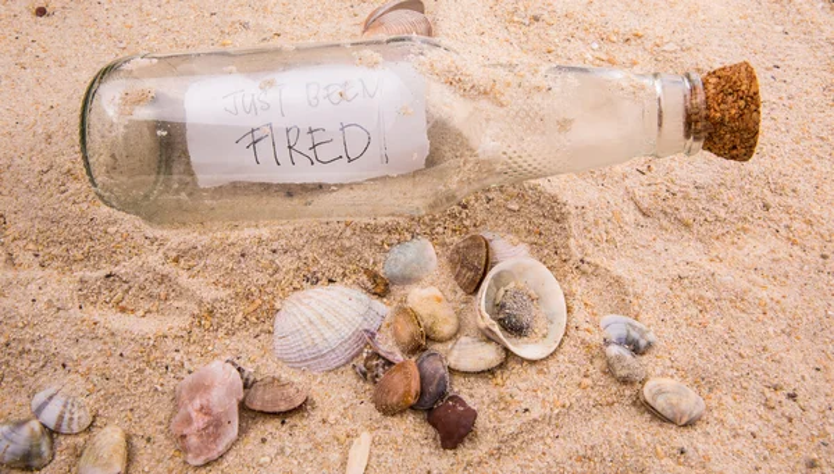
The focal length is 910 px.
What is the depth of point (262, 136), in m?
0.308
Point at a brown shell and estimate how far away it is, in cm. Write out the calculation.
Pixel: (401, 24)
Opposite edges: (362, 34), (430, 22)
Apparent size = √((430 - 362)² + (34 - 22)²) = 69 px
Real size ≈ 2.8 cm
Depth = focal length · real size / apparent size = 910 · 2.8 / 69 = 36.9 cm
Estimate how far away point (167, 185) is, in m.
0.325
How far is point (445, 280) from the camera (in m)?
0.321
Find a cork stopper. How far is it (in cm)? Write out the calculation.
Pixel: (733, 111)
Opposite edges: (733, 64), (733, 159)
Apparent size = 159 - 64 = 95 px
Real size ≈ 3.0 cm
Depth = focal length · real size / apparent size = 910 · 3.0 / 95 = 28.7 cm
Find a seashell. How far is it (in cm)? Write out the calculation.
Pixel: (324, 327)
Opposite edges: (274, 346), (384, 305)
Apparent size = √((384 - 274)² + (346 - 305)²) = 117 px
Real size ≈ 3.9 cm
Depth = focal length · real size / apparent size = 910 · 3.9 / 117 = 30.3 cm
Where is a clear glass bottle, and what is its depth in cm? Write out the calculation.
Pixel: (359, 131)
Opposite edges: (81, 142), (720, 125)
Apparent size = √((720 - 81)² + (142 - 125)²) = 639 px
Real size ≈ 22.0 cm
Depth = focal length · real size / apparent size = 910 · 22.0 / 639 = 31.3 cm
